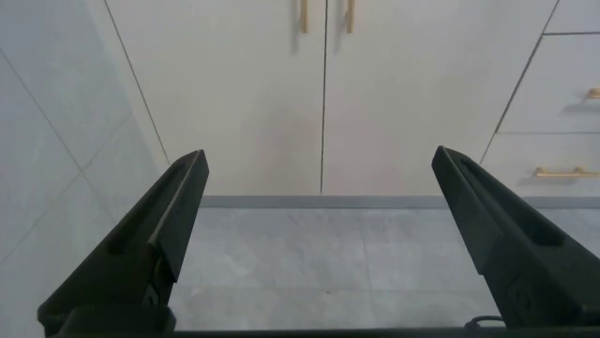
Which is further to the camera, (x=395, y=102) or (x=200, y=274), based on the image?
(x=200, y=274)

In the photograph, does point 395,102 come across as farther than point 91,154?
Yes

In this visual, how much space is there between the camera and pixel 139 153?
70.0 centimetres

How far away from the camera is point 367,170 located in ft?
2.64

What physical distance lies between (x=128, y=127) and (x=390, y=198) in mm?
728

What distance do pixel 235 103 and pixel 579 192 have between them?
3.242ft

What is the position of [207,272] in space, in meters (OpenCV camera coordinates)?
(-0.244, 0.273, 0.816)

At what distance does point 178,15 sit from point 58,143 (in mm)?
297

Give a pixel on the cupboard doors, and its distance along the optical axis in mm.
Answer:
(234, 94), 646 mm

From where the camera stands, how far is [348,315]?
71.1cm

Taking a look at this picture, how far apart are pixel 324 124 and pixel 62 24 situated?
51.3cm

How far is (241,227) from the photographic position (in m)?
0.92

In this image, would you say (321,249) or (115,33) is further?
(321,249)

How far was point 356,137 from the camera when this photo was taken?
2.389ft

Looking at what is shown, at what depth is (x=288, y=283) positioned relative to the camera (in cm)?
78.5

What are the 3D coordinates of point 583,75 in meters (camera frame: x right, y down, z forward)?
(0.593, -0.198, 0.622)

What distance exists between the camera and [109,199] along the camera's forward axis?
2.009 ft

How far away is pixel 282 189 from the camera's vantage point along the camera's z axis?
0.85 metres
